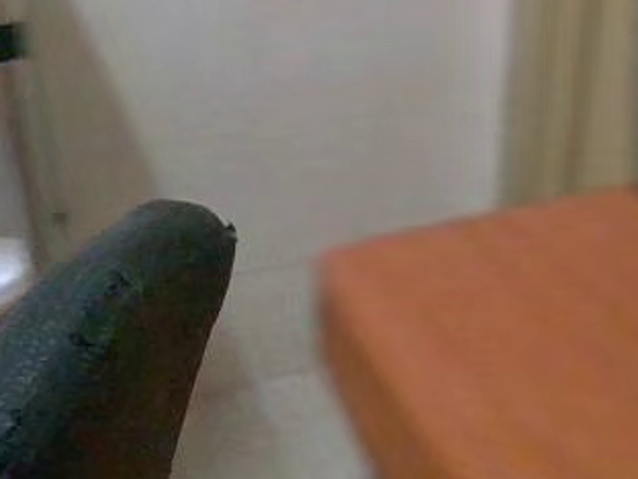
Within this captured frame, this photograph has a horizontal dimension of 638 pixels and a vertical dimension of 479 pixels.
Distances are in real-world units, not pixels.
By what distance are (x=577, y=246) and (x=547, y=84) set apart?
2.769ft

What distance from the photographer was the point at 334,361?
0.251m

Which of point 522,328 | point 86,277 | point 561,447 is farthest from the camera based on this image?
point 522,328

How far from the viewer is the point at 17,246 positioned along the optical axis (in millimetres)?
821

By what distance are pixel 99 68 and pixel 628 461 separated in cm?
90.4

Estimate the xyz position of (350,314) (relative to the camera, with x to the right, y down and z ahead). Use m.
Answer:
(0.009, 0.021, 0.239)

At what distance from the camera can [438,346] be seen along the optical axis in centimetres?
22.1

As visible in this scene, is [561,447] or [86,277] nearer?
[86,277]

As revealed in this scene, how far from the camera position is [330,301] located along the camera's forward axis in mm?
251

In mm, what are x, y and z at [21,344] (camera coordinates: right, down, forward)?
(-23, 8, 71)

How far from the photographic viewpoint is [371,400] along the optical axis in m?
0.226

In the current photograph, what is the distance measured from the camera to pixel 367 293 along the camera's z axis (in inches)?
9.62

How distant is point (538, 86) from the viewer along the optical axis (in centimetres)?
105.6

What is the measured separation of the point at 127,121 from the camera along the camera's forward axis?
3.364 ft

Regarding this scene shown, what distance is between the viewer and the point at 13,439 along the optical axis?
2.53 inches

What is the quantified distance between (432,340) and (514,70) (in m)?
0.927

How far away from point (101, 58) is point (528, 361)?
33.97 inches

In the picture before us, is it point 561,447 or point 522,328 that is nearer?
point 561,447

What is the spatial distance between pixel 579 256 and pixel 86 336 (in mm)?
208

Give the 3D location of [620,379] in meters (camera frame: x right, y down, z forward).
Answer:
(0.074, 0.035, 0.201)

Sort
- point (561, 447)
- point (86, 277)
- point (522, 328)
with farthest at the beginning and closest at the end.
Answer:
point (522, 328) > point (561, 447) > point (86, 277)

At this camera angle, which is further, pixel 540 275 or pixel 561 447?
pixel 540 275
